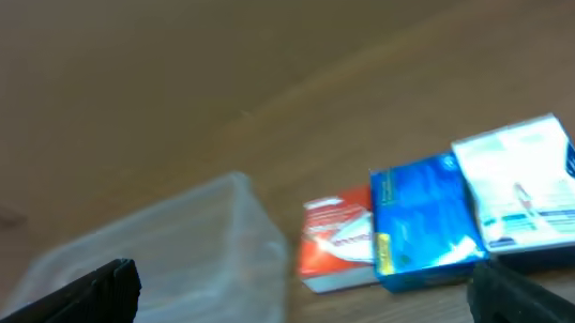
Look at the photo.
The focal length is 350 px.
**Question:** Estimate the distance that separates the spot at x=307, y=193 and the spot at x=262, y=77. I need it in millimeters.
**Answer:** Roughly 315 millimeters in a straight line.

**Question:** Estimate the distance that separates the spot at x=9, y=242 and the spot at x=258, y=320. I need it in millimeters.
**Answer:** Roughly 910 millimeters in a straight line.

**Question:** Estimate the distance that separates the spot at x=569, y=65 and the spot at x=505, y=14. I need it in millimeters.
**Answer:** Roughly 150 millimeters in a straight line.

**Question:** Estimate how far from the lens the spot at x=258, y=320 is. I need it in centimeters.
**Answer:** Estimated at 30.7 centimeters.

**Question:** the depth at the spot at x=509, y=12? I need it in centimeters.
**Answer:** 44.5 centimeters, roughly.

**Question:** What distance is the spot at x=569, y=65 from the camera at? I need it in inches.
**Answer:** 13.1 inches.

